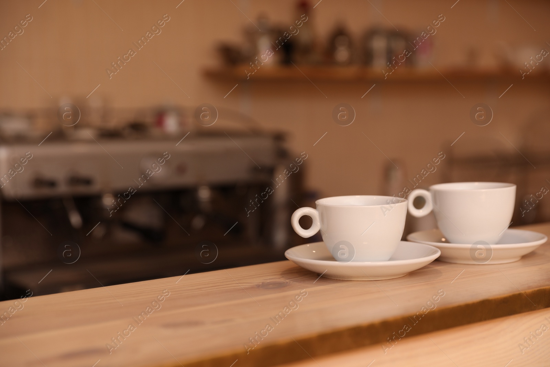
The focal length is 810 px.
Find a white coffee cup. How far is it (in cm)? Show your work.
Pixel: (357, 226)
Edge pixels: (292, 223), (404, 227)
Apparent size = sqrt((404 - 292)^2 + (227 - 223)^2) = 112 px
Actual size: about 10.9 cm
Depth = focal length * actual size / apparent size = 810 * 10.9 / 112 = 78.8 cm
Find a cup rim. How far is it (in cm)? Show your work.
Pixel: (360, 196)
Edge pixels: (315, 201), (406, 199)
Apparent size = sqrt((406 - 315)^2 + (201 - 199)^2) = 91 px
Actual size: about 9.1 cm
Depth = focal length * actual size / apparent size = 810 * 9.1 / 91 = 81.0 cm
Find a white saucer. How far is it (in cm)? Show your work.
Pixel: (365, 268)
Edge pixels: (287, 258), (438, 255)
Apparent size = sqrt((438 - 287)^2 + (258 - 255)^2) = 151 px
Actual size: about 14.7 cm
Depth = focal length * actual size / apparent size = 810 * 14.7 / 151 = 78.9 cm
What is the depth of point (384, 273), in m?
0.77
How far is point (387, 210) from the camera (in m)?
0.78
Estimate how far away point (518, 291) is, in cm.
74.0
